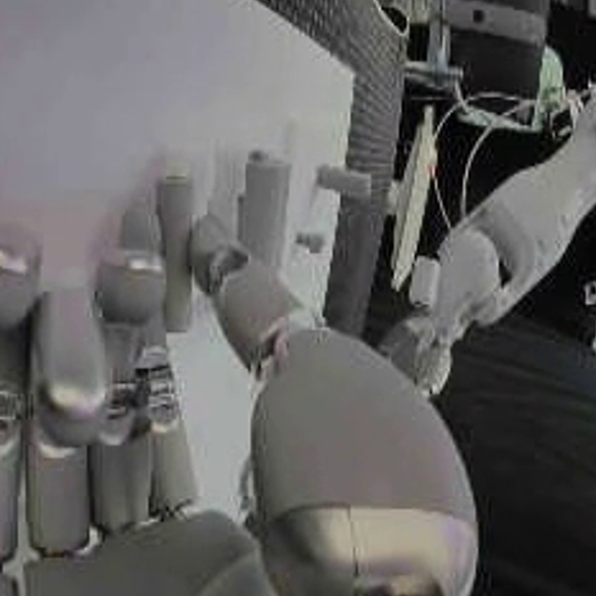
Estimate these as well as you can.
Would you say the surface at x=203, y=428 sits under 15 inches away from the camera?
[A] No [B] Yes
B
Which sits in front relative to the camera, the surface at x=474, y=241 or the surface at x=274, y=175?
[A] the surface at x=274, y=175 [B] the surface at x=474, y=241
A
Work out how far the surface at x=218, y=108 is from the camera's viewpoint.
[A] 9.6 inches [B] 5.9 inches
B
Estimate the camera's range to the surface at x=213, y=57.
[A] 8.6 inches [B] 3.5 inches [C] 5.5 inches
C
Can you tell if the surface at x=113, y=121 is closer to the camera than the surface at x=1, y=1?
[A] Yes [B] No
B
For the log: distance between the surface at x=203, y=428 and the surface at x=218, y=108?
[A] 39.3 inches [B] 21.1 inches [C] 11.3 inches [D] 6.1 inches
D
